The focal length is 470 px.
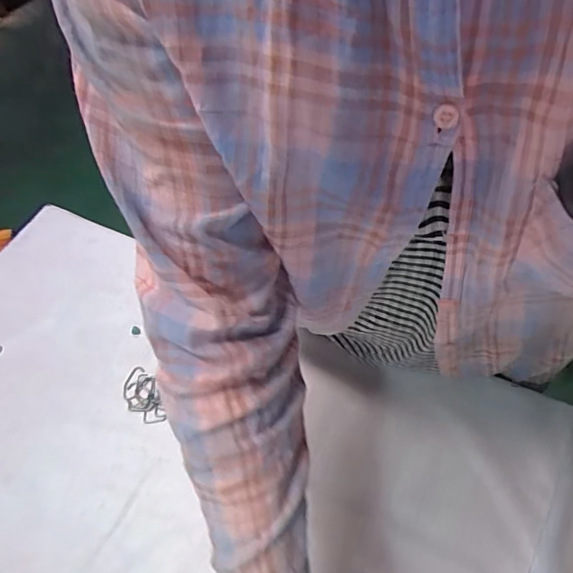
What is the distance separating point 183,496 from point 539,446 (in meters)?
0.36

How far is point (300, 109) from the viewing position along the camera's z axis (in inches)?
8.50

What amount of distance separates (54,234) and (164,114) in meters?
0.56

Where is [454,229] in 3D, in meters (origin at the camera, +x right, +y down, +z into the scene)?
(0.096, -0.029, 0.264)

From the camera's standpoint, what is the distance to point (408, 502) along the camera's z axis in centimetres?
42.2

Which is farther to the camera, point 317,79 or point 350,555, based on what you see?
point 350,555

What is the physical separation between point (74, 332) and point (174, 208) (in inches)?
16.53

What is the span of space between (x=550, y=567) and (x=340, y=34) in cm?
44.2

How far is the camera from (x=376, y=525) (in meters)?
0.41

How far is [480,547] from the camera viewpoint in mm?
386

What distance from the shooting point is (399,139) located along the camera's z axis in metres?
0.24

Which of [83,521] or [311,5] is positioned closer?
[311,5]

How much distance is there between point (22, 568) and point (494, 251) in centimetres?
48.4

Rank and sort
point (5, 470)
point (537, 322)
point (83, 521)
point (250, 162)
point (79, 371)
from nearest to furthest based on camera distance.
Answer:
point (250, 162) → point (537, 322) → point (83, 521) → point (5, 470) → point (79, 371)

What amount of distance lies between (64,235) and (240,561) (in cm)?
58.1

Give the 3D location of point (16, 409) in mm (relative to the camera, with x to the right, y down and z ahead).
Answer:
(-307, 147, 538)

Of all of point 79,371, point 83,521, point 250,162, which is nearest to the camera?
point 250,162

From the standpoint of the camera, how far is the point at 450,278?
11.70 inches

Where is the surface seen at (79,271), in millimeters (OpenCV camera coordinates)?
(-279, -10, 667)

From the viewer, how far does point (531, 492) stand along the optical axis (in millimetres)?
407

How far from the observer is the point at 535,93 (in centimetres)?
20.4

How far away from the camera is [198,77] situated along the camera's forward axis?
215 millimetres
